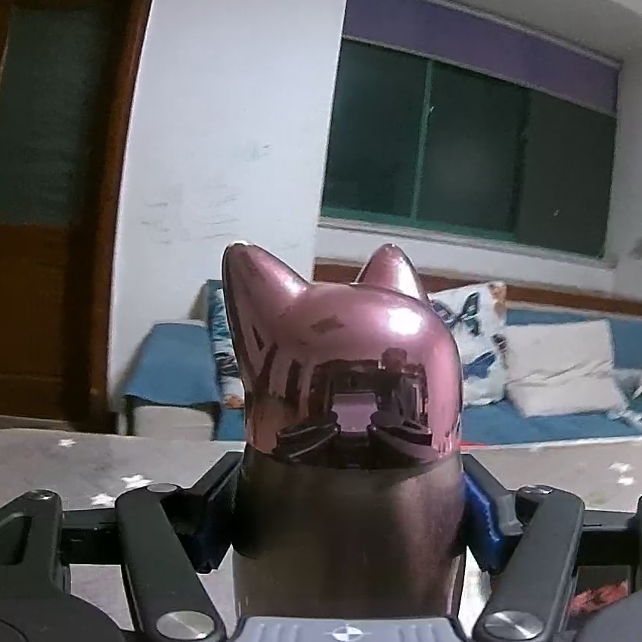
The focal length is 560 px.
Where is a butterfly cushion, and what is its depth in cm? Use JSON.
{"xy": [475, 311], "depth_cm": 218.9}
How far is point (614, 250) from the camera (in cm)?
329.9
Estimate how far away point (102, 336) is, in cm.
203.8
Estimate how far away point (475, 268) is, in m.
2.96
